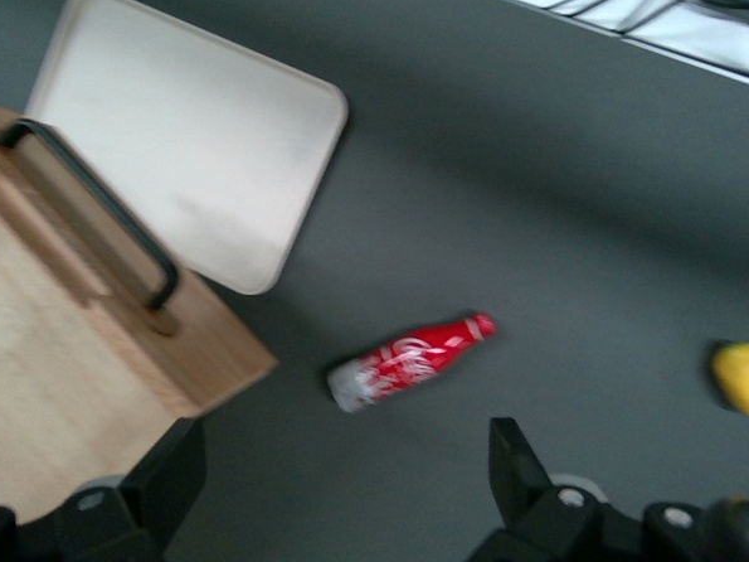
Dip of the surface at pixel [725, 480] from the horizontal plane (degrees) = 0
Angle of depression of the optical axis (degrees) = 82
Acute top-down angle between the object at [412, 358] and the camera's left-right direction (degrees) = 26
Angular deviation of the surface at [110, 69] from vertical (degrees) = 89
